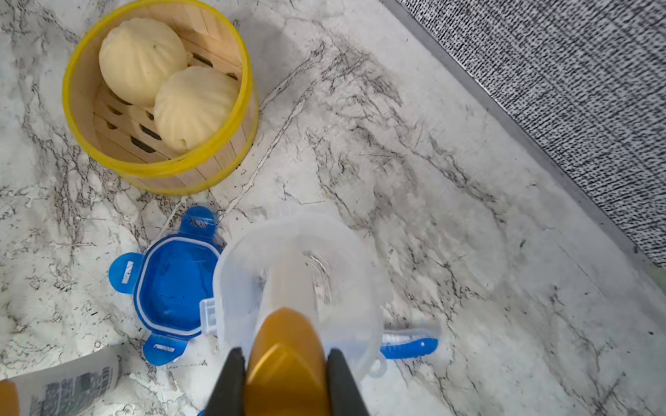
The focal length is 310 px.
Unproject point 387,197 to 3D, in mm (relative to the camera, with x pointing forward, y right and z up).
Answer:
(318, 51, 11)

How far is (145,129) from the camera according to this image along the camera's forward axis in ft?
0.88

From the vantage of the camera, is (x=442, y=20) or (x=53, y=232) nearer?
(x=53, y=232)

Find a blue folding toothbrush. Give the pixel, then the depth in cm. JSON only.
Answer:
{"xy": [410, 342], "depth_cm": 27.3}

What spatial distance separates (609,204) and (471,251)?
11.8cm

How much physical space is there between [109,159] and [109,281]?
0.11 m

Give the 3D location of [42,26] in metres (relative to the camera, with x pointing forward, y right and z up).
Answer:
(0.309, -0.344, 0.202)

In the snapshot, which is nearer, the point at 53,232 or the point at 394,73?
the point at 53,232

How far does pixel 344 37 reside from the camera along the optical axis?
14.02 inches

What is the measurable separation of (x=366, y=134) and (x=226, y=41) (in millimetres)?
163

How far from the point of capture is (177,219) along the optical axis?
281 mm

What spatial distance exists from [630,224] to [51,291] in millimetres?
516

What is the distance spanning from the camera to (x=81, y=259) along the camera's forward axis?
26.1 centimetres

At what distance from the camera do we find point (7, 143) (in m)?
0.28

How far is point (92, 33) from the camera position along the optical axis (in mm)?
241

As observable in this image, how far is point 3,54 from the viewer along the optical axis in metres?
0.29

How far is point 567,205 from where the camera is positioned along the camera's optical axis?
33.1 cm

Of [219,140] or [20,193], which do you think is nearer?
[219,140]
